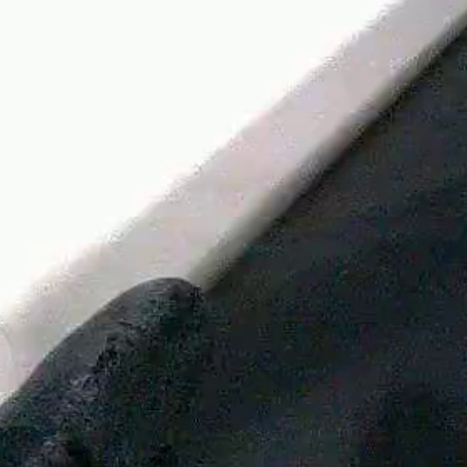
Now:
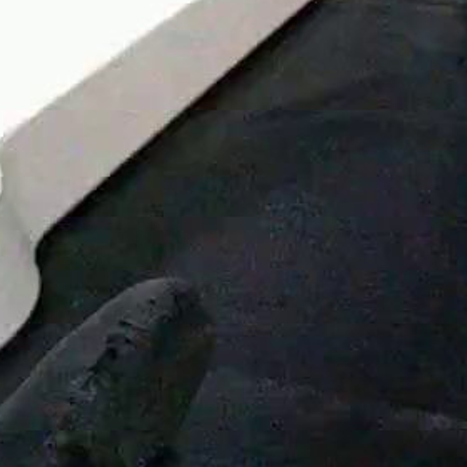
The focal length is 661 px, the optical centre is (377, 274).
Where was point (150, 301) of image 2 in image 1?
on the gripper
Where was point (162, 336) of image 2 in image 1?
on the gripper
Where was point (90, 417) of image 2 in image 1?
on the gripper
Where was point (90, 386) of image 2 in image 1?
on the gripper
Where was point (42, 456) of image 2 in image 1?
on the gripper
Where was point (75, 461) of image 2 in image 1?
on the gripper
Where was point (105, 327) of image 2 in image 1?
on the gripper
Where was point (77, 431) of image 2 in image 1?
on the gripper
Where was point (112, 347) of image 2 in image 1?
on the gripper
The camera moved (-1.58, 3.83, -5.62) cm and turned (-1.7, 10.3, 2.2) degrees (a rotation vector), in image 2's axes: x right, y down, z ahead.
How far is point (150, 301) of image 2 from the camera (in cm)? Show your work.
Same point in image 1: it moves with the camera, so can't triangulate
Depth by eye ~ 8.7 cm
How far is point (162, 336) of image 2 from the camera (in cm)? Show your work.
Same point in image 1: it moves with the camera, so can't triangulate
Depth by eye ~ 8.4 cm
